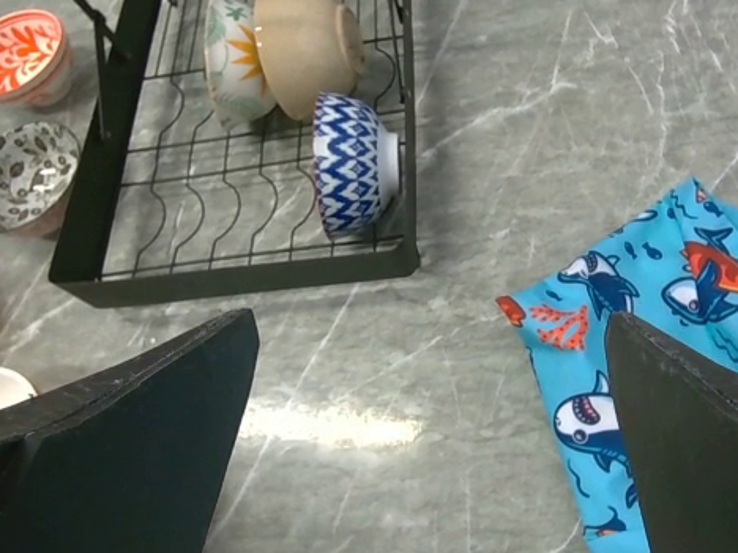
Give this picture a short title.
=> Patterned bowls and a shark-print cloth
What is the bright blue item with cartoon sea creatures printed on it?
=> It is a piece of fabric, like a cloth or towel, with a shark print.
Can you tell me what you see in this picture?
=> Your two dark gripper fingers are over a grey marbled surface with a black wire rack holding bowls, more bowls on the left, and a blue printed cloth on the right.
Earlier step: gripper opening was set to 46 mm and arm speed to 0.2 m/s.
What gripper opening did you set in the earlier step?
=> I set the gripper opening to 46 mm.
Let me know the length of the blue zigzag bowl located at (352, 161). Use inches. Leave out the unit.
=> 4.0
